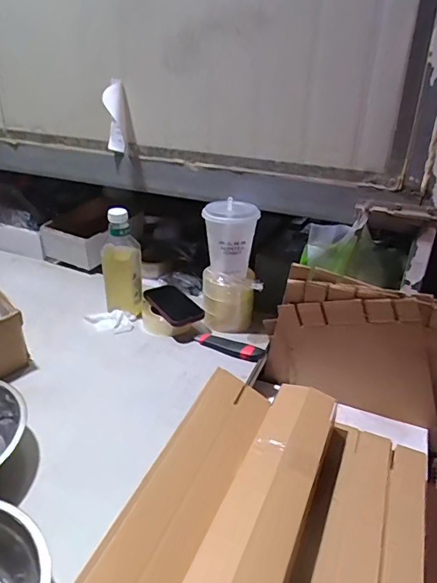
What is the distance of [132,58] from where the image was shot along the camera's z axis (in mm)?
1019

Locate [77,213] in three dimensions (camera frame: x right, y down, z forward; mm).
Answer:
(-502, -276, 1583)

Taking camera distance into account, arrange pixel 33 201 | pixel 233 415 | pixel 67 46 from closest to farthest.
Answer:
pixel 233 415 → pixel 67 46 → pixel 33 201

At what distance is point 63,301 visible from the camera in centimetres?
113.8

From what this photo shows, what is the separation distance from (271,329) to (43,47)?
88.7 cm

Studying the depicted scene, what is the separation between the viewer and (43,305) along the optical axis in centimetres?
113.9

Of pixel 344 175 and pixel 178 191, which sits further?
pixel 178 191

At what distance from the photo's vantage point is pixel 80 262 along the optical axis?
1255mm

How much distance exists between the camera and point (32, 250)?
4.447 feet

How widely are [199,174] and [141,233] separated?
1.602ft

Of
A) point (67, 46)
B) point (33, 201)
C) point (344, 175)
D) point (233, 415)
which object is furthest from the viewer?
point (33, 201)

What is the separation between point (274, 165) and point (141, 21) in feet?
1.382

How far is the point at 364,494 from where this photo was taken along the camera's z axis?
669 mm

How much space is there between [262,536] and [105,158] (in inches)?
35.24

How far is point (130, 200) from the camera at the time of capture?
1.479 metres

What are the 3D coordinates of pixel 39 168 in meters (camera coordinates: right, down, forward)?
(-0.489, -0.336, 1.221)

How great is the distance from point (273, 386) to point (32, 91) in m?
0.963

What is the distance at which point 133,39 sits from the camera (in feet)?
3.227

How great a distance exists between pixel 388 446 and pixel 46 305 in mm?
849

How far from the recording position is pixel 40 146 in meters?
1.164

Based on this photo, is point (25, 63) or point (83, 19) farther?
point (25, 63)

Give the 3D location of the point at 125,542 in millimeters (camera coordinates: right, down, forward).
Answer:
(-119, 321, 570)
